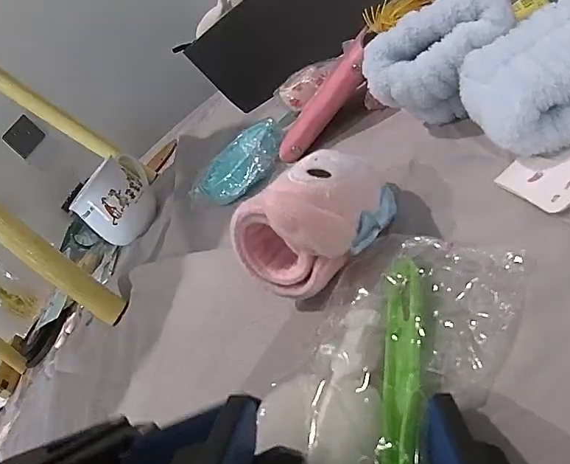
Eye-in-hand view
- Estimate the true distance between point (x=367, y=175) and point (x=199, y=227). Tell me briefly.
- Roughly 8.5 inches.
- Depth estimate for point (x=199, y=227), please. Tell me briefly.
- Looks like 14.4 inches.
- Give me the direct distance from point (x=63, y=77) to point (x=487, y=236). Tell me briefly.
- Straight line: 47.0 inches.
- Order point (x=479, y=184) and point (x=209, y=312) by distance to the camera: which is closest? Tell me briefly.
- Point (x=479, y=184), it seems.
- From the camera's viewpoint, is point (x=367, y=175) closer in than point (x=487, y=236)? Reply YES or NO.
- NO
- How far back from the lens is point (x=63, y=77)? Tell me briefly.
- Around 41.3 inches.
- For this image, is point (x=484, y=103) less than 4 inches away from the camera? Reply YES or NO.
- NO
